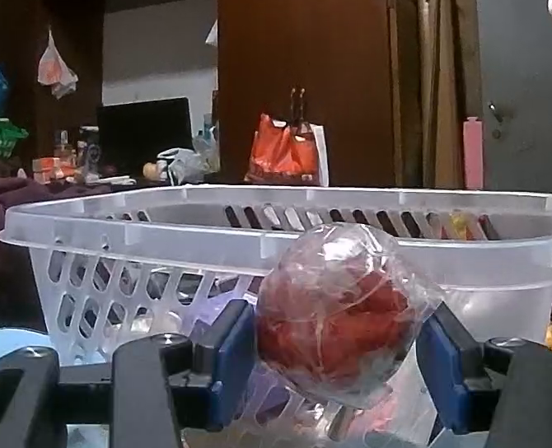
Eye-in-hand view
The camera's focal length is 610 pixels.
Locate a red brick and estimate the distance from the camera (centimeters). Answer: Can't see any red brick.
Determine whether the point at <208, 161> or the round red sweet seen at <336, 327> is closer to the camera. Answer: The round red sweet seen at <336, 327>.
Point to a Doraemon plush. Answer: Doraemon plush not visible.
